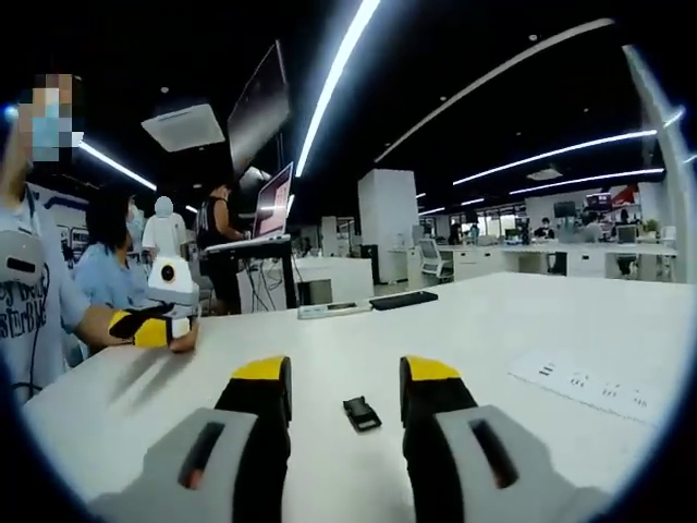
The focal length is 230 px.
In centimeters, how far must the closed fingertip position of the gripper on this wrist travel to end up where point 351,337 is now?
21.8

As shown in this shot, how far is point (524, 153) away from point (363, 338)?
507.2 cm

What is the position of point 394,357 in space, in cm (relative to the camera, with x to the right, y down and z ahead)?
(5.6, 11.8, 25.1)

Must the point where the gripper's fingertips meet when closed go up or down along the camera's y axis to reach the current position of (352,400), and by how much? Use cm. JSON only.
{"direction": "down", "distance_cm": 6.6}

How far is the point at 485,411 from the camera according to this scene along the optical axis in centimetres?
5.3

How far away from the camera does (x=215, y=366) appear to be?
0.784 feet

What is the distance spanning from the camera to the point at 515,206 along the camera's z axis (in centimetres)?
393.1

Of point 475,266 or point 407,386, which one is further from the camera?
point 475,266

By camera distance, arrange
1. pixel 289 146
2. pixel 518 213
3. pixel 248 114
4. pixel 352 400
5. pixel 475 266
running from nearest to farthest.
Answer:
1. pixel 352 400
2. pixel 248 114
3. pixel 475 266
4. pixel 289 146
5. pixel 518 213

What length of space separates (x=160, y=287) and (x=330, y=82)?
7.736ft

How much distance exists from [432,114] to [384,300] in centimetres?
323.0

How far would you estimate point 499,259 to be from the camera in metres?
1.949

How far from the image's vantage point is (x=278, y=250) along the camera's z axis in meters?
0.787

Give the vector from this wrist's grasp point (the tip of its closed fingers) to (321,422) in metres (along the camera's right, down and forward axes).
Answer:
(-0.032, 0.074, 0.020)

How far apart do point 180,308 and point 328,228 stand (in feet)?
16.820

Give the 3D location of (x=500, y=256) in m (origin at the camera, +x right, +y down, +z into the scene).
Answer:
(1.545, -0.025, 1.942)

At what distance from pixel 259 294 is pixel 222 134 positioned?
2266mm

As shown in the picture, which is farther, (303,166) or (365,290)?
(303,166)

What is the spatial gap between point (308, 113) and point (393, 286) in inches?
121.97

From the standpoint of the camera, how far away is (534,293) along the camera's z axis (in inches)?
14.95

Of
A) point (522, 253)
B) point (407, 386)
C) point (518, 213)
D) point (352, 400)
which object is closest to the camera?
point (407, 386)

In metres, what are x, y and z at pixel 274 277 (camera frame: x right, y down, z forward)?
(-0.572, 0.144, 1.741)

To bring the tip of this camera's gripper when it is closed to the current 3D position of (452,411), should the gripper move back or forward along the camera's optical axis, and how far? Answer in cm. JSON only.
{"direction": "back", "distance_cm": 6.8}

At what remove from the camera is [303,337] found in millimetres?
350

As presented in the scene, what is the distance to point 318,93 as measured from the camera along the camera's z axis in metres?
2.086

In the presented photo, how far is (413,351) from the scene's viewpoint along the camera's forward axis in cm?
26.1

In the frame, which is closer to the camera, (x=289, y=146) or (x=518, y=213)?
(x=289, y=146)
